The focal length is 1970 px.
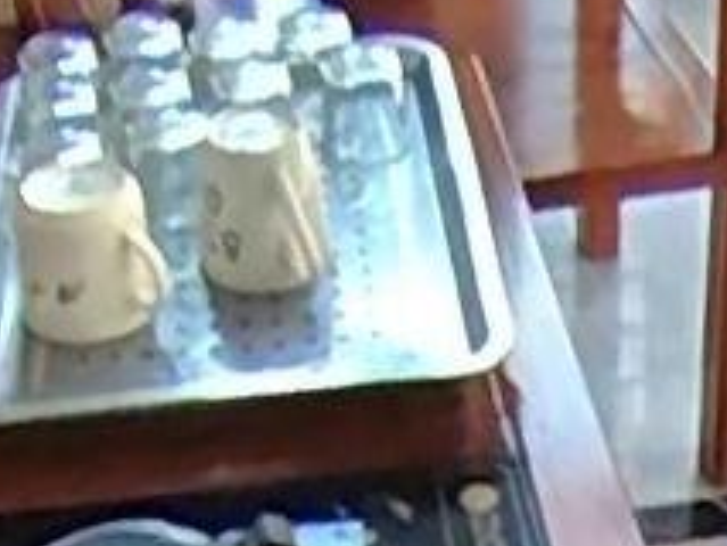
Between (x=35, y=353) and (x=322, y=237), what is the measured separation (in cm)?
17.3

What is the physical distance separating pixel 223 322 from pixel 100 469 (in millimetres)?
114

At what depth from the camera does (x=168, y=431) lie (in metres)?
0.974

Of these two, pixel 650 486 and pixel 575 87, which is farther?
pixel 575 87

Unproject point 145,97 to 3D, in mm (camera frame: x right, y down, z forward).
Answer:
(-127, -102, 1148)

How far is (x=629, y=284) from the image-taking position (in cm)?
240.2

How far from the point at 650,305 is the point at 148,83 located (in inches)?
51.09

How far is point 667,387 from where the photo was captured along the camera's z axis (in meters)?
2.289

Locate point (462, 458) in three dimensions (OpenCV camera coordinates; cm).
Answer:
(5.0, 9.3, 98.8)

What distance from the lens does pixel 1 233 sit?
3.708 ft

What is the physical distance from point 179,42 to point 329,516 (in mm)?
387

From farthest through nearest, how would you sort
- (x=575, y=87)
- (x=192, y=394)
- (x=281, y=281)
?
(x=575, y=87) → (x=281, y=281) → (x=192, y=394)

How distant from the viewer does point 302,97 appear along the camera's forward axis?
1.196m

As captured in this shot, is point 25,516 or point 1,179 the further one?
point 1,179

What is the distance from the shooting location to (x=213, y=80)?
3.845 feet

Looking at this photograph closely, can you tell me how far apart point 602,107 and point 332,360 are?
1.195 m

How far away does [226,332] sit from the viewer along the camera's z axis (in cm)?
103.4

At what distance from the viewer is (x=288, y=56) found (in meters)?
1.205

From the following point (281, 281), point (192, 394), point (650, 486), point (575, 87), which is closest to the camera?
point (192, 394)

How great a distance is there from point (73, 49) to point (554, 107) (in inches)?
45.33

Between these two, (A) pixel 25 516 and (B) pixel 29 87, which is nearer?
(A) pixel 25 516

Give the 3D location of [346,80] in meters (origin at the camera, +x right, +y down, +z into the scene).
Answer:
(-0.010, -0.118, 1.209)

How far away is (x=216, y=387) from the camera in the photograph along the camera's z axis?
38.27 inches
